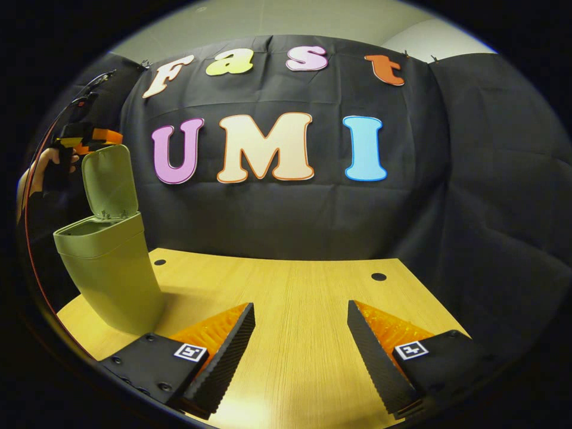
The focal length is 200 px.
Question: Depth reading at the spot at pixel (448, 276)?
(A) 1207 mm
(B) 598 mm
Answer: B

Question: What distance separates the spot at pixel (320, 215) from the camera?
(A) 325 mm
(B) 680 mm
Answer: B

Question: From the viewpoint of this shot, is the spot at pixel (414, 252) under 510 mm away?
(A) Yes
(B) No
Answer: B

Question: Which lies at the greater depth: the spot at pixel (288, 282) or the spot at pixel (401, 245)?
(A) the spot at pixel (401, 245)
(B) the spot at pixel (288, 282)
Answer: A

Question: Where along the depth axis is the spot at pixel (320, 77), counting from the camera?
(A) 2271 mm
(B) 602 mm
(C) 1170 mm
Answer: B

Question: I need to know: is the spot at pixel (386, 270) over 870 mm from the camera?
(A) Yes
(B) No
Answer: B

